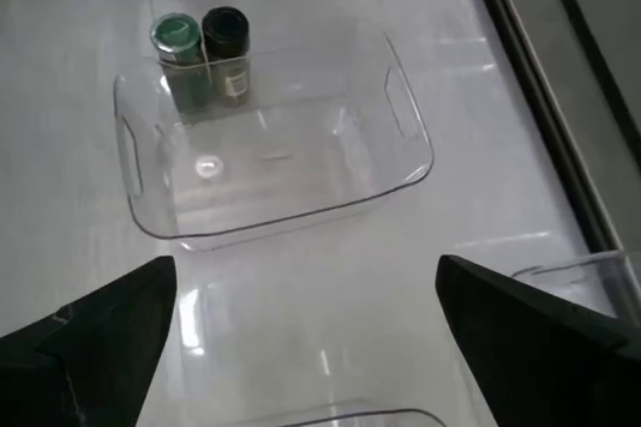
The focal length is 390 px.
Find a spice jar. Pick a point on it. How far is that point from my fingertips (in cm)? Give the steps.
Where the fingertips would meet: at (316, 279), depth ≈ 10.9 cm
Spice jar: at (226, 22), depth ≈ 36.2 cm
Ahead = object depth - fingertip depth = 36.2 - 10.9 = 25.3 cm
Right of the fingertips ≈ -5.8 cm
Down from the fingertips ≈ -19.4 cm
Straight-line distance = √(ahead² + right² + down²) = √(25.3² + (-5.8)² + (-19.4)²) = 32.4 cm
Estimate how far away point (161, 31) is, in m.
0.352
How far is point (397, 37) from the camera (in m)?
0.496
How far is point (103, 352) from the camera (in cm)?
6.8
